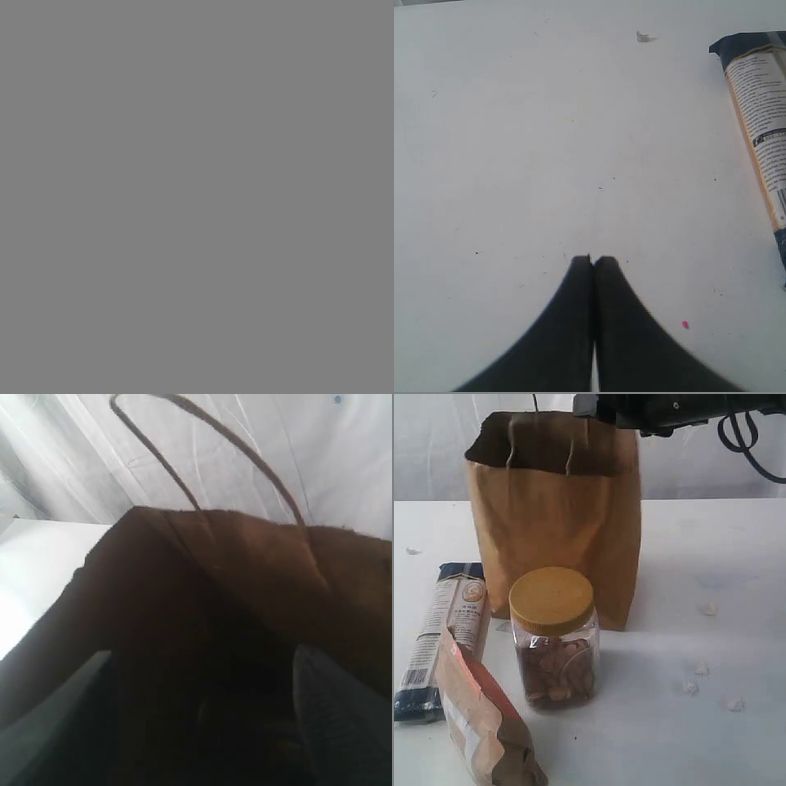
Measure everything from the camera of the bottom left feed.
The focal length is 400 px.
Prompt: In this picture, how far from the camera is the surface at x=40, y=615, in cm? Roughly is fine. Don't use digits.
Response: sixty-nine centimetres

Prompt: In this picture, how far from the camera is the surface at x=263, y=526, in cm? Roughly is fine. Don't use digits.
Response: twenty-two centimetres

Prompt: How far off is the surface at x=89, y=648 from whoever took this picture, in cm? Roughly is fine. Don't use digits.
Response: twenty-eight centimetres

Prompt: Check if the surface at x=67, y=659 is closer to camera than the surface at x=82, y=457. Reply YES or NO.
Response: YES

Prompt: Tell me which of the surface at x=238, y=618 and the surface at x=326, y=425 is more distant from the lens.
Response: the surface at x=326, y=425

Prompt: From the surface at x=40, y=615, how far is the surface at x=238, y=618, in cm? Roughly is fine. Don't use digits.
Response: forty-eight centimetres

